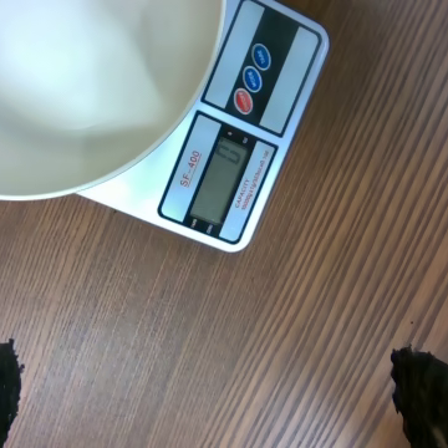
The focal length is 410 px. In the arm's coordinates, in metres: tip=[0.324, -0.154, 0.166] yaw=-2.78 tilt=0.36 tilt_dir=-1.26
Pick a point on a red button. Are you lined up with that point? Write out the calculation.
Red button: pixel (244, 103)
Spot straight below the gripper: (210, 250)
Offset right in the image ≈ 0.020 m
Offset up in the image ≈ 0.094 m
Image right, in the arm's axes = (cos(yaw), sin(yaw)) = (cos(-2.78), sin(-2.78)) = (-0.935, -0.354)
Image up, in the arm's axes = (-sin(yaw), cos(yaw)) = (0.354, -0.935)
Move = offset right × image right + offset up × image up = 0.020 × (-0.935, -0.354) + 0.094 × (0.354, -0.935) = (0.015, -0.095) m
Target = tip + move = (0.324, -0.154) + (0.015, -0.095) = (0.339, -0.249) m
Distance to move = √(0.015² + (-0.095)²) = 0.096 m
Lined up (within 0.02 m)? 0.096 ≥ 0.02, so no
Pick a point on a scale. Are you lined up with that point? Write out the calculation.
Scale: pixel (197, 188)
Spot straight below the gripper: (210, 250)
Offset right in the image ≈ -0.009 m
Offset up in the image ≈ 0.042 m
Image right, in the arm's axes = (cos(yaw), sin(yaw)) = (cos(-2.78), sin(-2.78)) = (-0.935, -0.354)
Image up, in the arm's axes = (-sin(yaw), cos(yaw)) = (0.354, -0.935)
Move = offset right × image right + offset up × image up = -0.009 × (-0.935, -0.354) + 0.042 × (0.354, -0.935) = (0.023, -0.036) m
Target = tip + move = (0.324, -0.154) + (0.023, -0.036) = (0.347, -0.190) m
Distance to move = √(0.023² + (-0.036)²) = 0.043 m
Lined up (within 0.02 m)? 0.043 ≥ 0.02, so no
